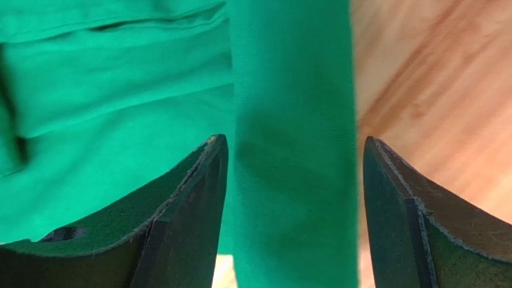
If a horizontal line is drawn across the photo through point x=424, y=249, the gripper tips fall above it.
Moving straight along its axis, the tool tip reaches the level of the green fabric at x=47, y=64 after 7.4 cm.
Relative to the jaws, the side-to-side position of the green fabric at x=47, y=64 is 12.4 cm left.
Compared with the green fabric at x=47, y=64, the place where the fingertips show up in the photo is lower.
